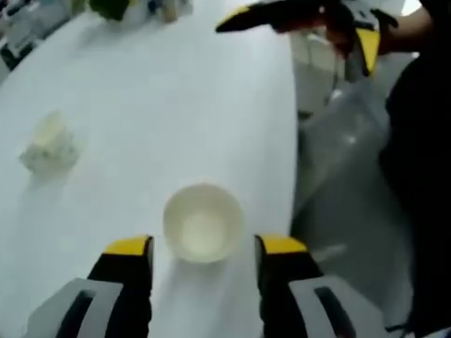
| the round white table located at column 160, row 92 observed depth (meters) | 0.39 |
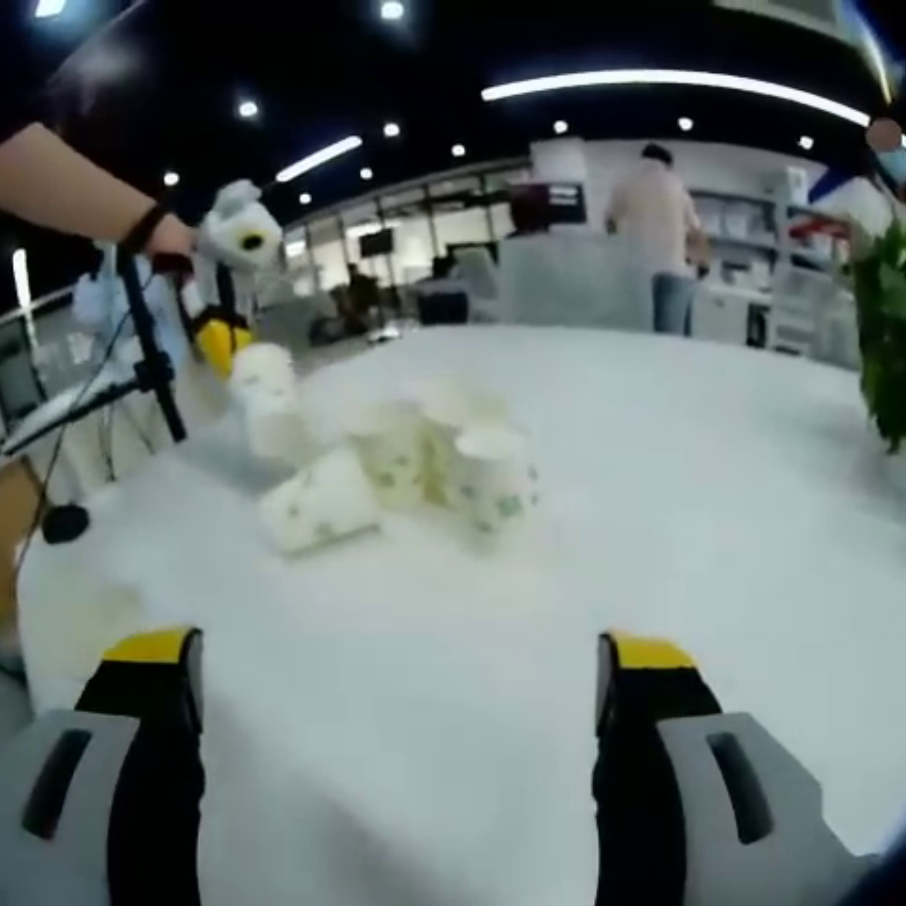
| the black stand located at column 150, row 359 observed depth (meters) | 0.66 |
